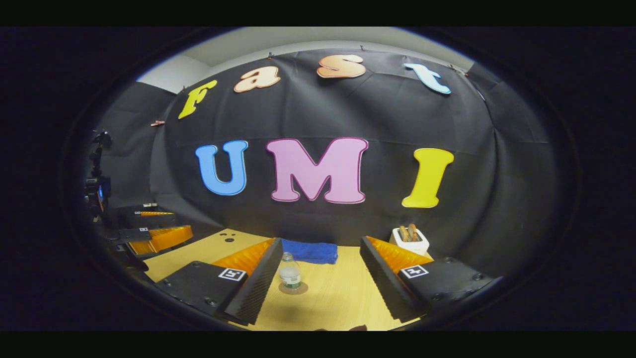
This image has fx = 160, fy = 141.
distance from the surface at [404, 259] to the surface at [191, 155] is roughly 104 cm
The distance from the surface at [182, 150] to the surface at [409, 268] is 110 cm.
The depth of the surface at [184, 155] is 71 cm.
